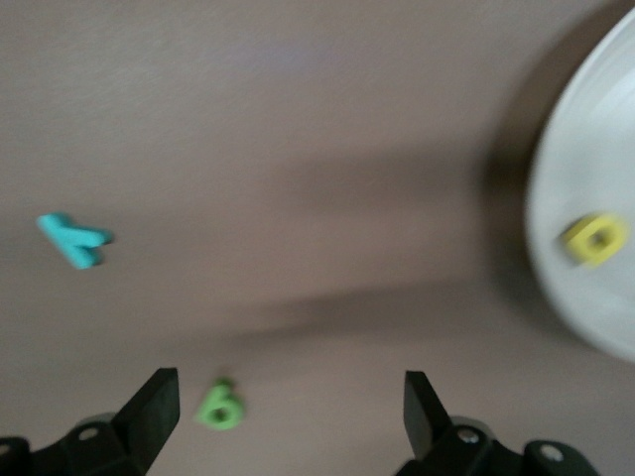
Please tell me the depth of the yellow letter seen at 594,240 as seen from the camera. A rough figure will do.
203 millimeters.

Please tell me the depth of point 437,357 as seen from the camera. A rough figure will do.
235 millimeters.

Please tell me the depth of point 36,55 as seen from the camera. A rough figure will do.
187 millimeters.

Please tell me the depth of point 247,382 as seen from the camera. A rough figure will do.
242 millimeters.

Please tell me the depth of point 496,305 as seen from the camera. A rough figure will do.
224 millimeters.

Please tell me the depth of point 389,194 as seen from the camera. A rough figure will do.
206 millimeters.

